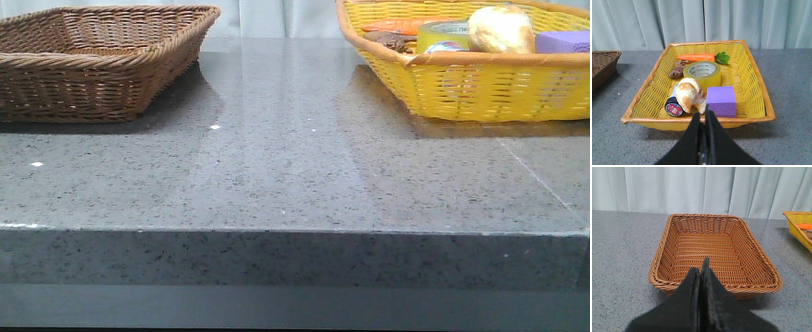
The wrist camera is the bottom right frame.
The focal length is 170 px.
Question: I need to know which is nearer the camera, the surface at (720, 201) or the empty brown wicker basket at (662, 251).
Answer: the empty brown wicker basket at (662, 251)

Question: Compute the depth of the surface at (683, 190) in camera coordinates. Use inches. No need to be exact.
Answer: approx. 27 inches

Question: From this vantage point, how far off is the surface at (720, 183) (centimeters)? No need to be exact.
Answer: approx. 68 centimeters

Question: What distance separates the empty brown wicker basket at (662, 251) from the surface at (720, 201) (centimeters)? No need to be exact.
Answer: approx. 43 centimeters

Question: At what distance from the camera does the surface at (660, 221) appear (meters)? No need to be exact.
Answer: approx. 0.67 meters

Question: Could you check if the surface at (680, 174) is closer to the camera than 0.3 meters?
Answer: no

